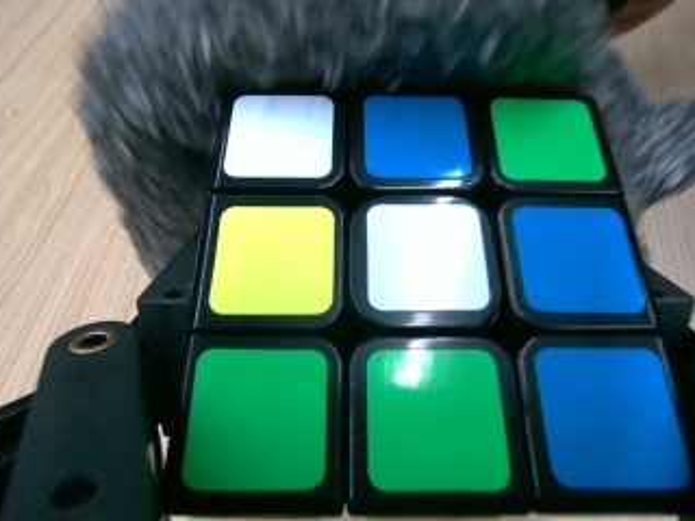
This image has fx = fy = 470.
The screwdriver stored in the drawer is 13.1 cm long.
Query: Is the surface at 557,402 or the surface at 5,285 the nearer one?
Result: surface at 557,402
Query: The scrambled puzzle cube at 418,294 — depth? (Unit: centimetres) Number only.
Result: 6.9
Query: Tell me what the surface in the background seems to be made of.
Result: Light wood or wood-look laminate
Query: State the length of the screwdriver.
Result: 13.1 cm
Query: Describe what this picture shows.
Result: A puzzle cube with white, blue, green and yellow squares is held near black gripper parts, with something grey and furry behind it on a light wood-grain surface.
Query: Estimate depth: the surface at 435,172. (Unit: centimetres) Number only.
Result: 7.8
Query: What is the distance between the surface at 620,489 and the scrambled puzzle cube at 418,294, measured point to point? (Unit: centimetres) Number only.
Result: 3.5
